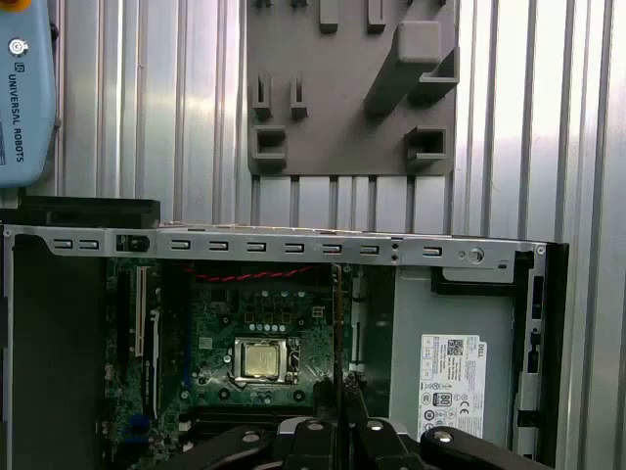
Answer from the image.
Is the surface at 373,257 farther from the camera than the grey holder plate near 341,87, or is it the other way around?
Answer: The grey holder plate near 341,87.
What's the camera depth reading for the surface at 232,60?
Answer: 384 millimeters.
